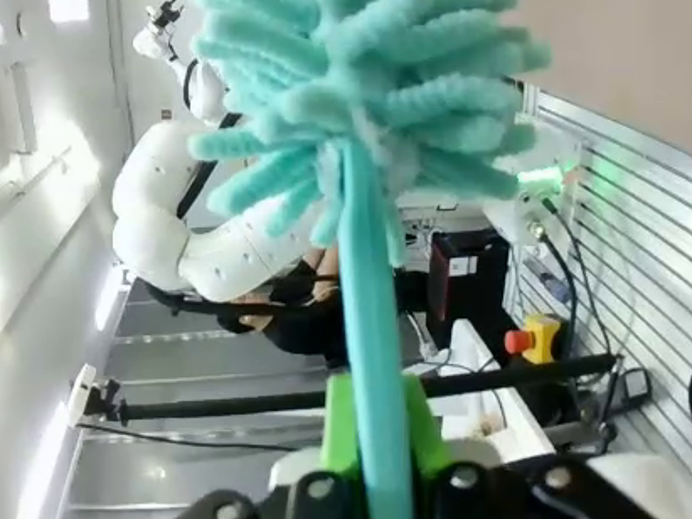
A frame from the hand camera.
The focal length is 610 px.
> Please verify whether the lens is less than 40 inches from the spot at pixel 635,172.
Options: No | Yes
Yes
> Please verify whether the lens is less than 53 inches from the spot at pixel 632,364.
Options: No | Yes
Yes
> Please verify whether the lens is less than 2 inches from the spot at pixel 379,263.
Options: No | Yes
No
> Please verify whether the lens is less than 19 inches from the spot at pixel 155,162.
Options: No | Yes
No
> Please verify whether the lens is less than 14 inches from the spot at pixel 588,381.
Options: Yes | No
No
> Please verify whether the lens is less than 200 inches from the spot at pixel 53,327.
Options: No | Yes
Yes
